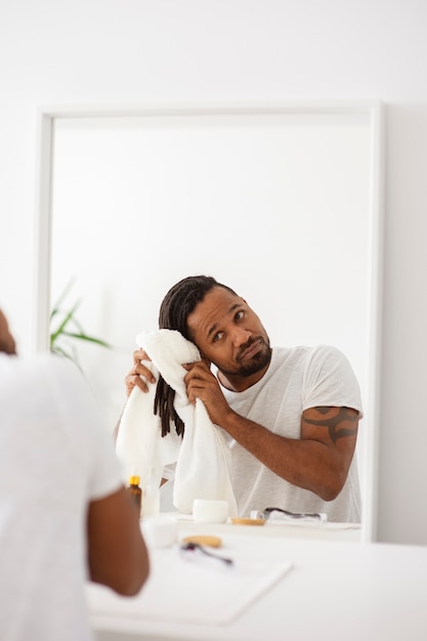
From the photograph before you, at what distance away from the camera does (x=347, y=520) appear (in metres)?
1.98

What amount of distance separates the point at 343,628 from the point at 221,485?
66 centimetres

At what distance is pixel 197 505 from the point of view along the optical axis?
2012 mm

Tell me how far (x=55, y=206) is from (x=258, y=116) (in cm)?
53

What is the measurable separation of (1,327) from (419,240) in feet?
3.53

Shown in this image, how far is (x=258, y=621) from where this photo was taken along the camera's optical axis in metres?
1.38

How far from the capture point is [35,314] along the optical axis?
2.15 metres

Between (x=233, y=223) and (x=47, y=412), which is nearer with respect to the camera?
(x=47, y=412)

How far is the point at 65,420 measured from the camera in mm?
1066

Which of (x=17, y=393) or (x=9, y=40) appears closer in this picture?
(x=17, y=393)

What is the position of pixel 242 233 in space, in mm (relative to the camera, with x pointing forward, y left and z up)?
(2039, -66, 198)

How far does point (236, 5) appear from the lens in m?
2.08

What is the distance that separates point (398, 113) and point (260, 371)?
66cm

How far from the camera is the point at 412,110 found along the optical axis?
2000mm

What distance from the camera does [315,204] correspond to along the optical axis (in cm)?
201

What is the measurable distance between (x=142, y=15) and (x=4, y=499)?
1.43 metres

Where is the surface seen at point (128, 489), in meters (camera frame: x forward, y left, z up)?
(2.01, 0.19, -0.38)

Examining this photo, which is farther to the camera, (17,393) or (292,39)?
(292,39)

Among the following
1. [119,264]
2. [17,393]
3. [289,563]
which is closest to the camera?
[17,393]

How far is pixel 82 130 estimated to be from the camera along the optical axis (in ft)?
7.01

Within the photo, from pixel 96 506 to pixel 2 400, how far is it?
179 mm

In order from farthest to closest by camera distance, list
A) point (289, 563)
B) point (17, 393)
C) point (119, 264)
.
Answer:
point (119, 264) → point (289, 563) → point (17, 393)

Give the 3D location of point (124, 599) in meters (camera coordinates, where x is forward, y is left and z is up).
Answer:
(1.48, 0.15, -0.46)
